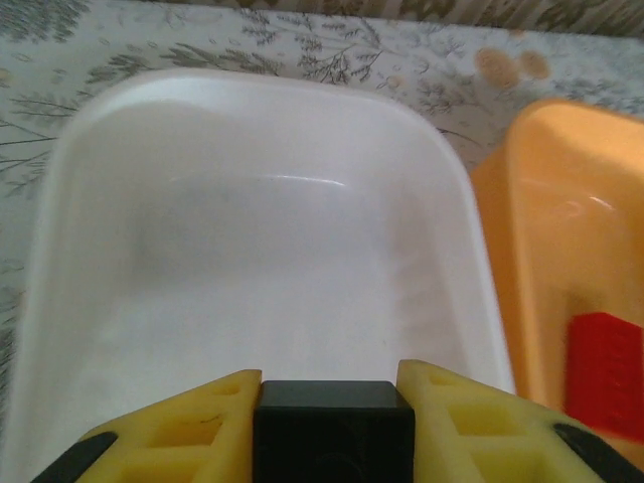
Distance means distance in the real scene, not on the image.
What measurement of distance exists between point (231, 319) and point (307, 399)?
0.122 meters

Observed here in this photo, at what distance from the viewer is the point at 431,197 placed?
0.605ft

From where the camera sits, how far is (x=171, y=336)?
0.178m

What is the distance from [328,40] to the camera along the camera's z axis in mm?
264

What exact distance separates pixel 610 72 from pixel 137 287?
41.5cm

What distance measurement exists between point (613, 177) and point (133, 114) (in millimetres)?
291

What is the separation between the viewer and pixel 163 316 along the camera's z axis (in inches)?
7.07

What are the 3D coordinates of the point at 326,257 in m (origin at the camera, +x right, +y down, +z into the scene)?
(0.001, 0.008, 0.211)

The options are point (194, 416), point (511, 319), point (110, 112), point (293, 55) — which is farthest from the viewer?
point (293, 55)

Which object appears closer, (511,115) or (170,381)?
(170,381)

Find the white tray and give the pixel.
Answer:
(271, 252)

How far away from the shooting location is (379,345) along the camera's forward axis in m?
0.204

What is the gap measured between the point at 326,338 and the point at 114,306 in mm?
99

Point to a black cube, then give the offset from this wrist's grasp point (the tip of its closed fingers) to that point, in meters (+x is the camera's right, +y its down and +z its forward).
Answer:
(332, 428), offset (-0.001, -0.001, -0.024)

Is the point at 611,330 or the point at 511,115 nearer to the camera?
the point at 611,330

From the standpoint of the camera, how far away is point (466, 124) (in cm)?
27.6

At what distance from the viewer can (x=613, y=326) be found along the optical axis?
222mm

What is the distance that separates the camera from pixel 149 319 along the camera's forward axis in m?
0.177

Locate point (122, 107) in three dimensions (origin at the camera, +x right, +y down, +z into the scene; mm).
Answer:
(-75, -50, 143)
